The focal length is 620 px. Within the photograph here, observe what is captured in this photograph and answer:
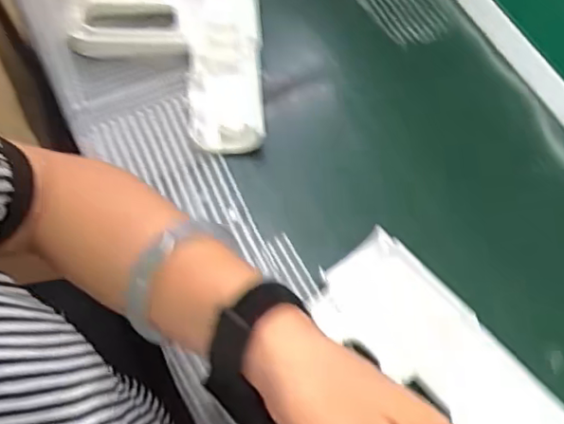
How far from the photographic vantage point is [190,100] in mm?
578

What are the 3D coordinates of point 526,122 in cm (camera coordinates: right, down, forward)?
(23.1, -8.4, 57.8)

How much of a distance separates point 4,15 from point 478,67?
45.0cm

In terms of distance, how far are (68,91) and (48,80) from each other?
0.073 feet

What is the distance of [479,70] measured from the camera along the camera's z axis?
1.963ft

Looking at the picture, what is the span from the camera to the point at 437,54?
2.029ft

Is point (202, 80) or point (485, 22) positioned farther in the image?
point (485, 22)

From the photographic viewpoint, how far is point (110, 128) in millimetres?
581

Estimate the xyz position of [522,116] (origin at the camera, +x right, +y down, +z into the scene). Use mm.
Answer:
(228, -91, 580)

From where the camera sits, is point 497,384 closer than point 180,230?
No

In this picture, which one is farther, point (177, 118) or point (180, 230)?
point (177, 118)

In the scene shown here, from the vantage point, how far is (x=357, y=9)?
0.654m

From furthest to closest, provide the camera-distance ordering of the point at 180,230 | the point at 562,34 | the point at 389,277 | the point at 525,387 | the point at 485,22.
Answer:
the point at 562,34 > the point at 485,22 > the point at 389,277 > the point at 525,387 > the point at 180,230

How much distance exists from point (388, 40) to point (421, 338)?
12.18 inches

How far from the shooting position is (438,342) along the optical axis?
48.5 centimetres

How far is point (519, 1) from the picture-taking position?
134.7cm

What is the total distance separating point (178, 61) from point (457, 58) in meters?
0.277

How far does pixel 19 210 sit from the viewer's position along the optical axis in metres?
0.374

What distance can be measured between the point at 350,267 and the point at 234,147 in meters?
0.152

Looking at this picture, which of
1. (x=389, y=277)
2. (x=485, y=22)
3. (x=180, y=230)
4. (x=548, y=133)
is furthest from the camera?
(x=485, y=22)

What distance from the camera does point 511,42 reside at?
0.646m

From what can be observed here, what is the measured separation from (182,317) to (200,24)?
391mm

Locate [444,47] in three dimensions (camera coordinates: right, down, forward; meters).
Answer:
(0.164, -0.166, 0.619)
